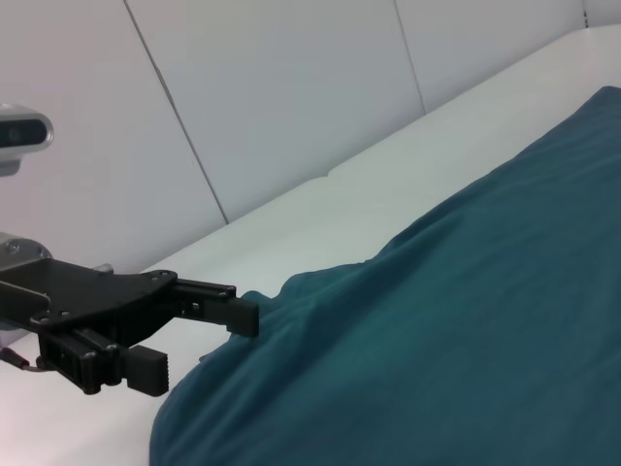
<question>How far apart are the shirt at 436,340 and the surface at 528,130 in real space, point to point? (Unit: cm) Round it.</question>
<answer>42</answer>
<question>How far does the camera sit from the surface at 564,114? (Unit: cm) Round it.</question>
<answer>74</answer>
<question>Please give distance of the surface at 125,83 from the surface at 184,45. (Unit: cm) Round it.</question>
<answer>9</answer>
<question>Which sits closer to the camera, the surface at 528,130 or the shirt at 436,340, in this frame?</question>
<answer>shirt at 436,340</answer>
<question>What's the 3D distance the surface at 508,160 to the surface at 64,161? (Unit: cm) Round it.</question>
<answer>54</answer>
